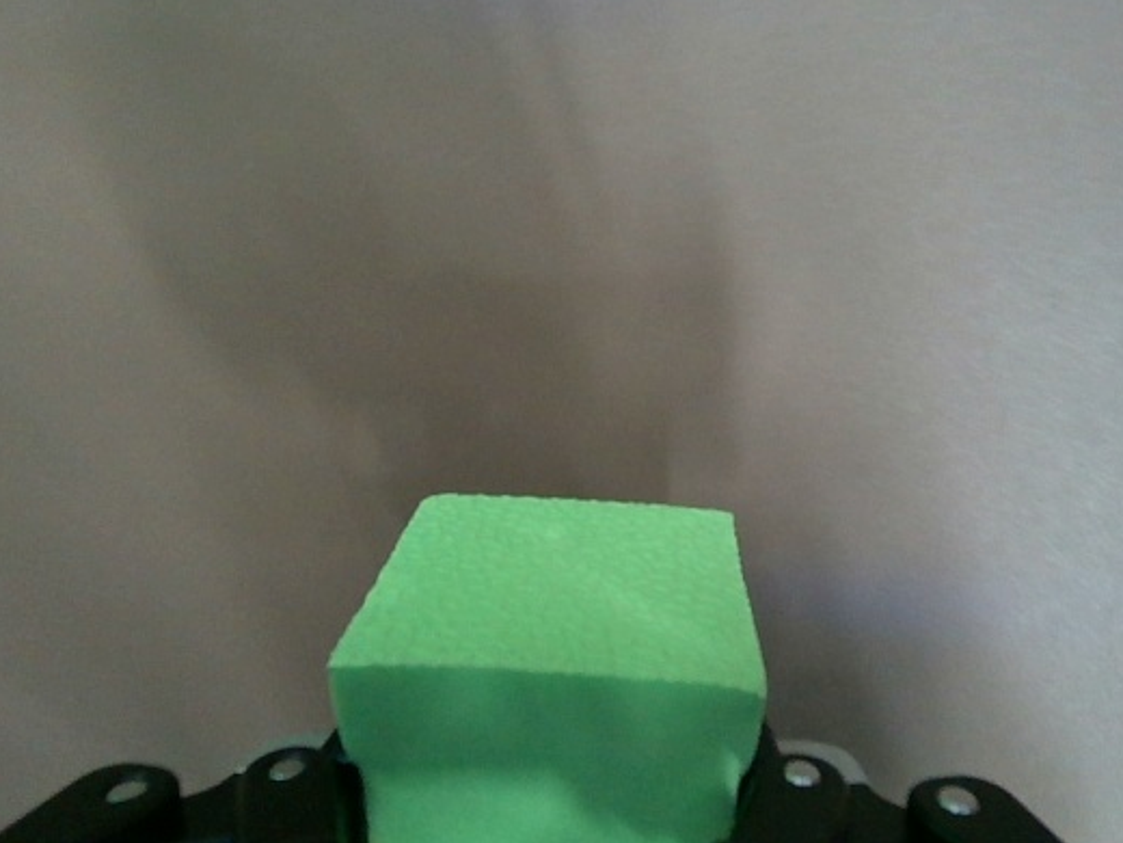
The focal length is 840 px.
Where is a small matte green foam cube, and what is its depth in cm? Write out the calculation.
Location: (549, 681)
Edge pixels: (335, 704), (763, 704)
Span in pixels = 763 - 335 = 428 px
Real span ≈ 5.8 cm
Depth = focal length × real span / span in pixels = 840 × 5.8 / 428 = 11.4 cm
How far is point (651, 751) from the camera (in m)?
0.113
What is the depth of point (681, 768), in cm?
11.3
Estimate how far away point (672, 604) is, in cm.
12.7
